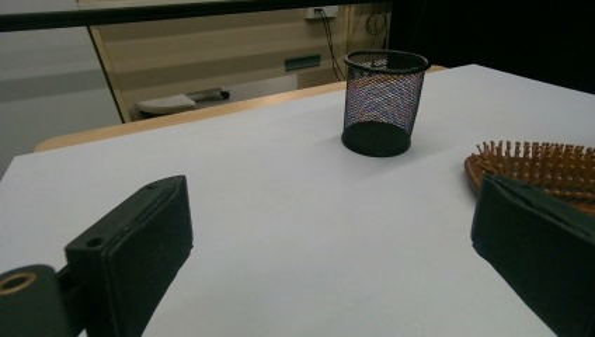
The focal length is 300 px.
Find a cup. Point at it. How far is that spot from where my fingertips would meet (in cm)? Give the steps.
Where the fingertips would meet: at (326, 186), depth ≈ 11.2 cm
Cup: at (382, 101), depth ≈ 30.7 cm
Forward = object depth - fingertip depth = 30.7 - 11.2 = 19.5 cm
Right of the fingertips ≈ 7.6 cm
Down from the fingertips ≈ -7.4 cm
Distance = sqrt(forward^2 + right^2 + down^2) = sqrt(19.5^2 + 7.6^2 + (-7.4)^2) = 22.2 cm
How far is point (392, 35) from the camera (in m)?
1.439
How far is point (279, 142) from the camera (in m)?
0.376
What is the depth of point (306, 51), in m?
1.581
